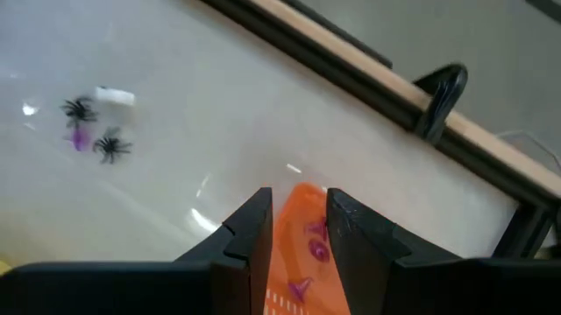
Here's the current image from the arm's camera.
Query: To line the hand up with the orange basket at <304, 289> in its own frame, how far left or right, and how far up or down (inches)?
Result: To center the orange basket at <304, 289> on the tool axis, the gripper moves 0.5 inches right and 6.1 inches down.
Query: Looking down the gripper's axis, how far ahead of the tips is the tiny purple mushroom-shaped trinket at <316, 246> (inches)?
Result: The tiny purple mushroom-shaped trinket at <316, 246> is 4.9 inches ahead.
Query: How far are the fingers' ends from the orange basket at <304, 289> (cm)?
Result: It's 19.0 centimeters.
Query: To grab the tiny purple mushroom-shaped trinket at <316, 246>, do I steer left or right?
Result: From what I can see, right.
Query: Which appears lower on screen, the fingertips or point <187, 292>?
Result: In the image, point <187, 292> appears lower than the fingertips.
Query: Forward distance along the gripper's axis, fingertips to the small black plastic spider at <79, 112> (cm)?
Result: That'd be 16.5 centimeters.
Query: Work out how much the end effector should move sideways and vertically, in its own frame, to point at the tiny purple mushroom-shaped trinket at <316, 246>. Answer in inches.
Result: The in-plane displacement from the gripper axis to the tiny purple mushroom-shaped trinket at <316, 246> amounts to 1.0 inches right and 4.7 inches down.
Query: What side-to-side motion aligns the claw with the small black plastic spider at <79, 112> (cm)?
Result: 19.7 centimeters left, roughly.
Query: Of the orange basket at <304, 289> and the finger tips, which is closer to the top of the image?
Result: The finger tips are closer to the top edge than the orange basket at <304, 289>.
